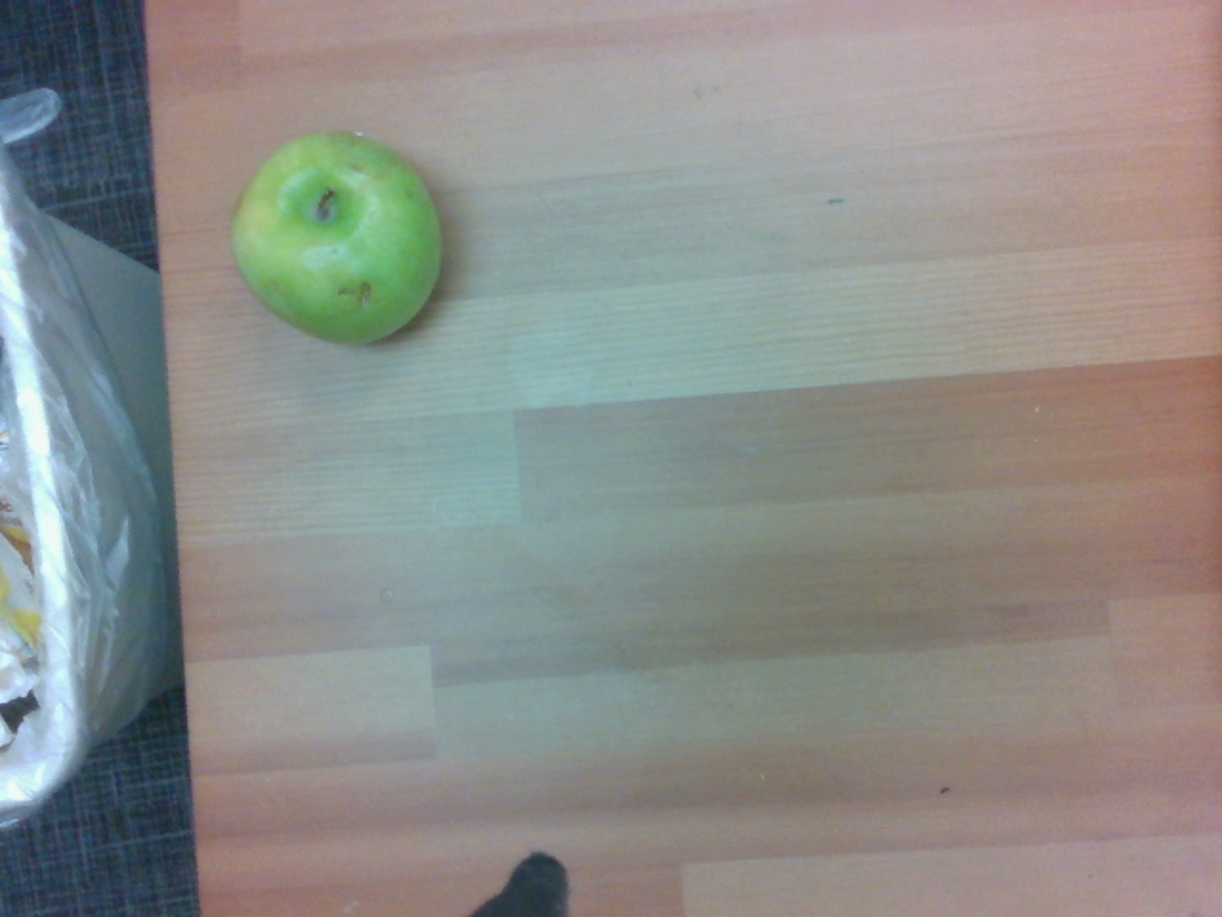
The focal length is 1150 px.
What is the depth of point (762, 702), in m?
0.438
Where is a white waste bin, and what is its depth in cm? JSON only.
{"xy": [56, 535], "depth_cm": 52.6}
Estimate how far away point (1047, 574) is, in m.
0.436
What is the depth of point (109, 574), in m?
0.556
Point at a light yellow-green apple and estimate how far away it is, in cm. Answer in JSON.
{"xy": [337, 235], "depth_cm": 38.6}
